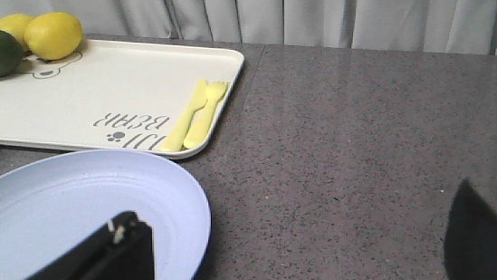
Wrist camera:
What is the lateral distance, with direction, from the gripper tips to the plate at <59, 197>?
1: 22.0 cm to the right 2: 22.0 cm to the left
=> 2
how far ahead of the gripper tips is the plate at <59, 197> along its axis
1: 38.4 cm 2: 27.1 cm
=> 2
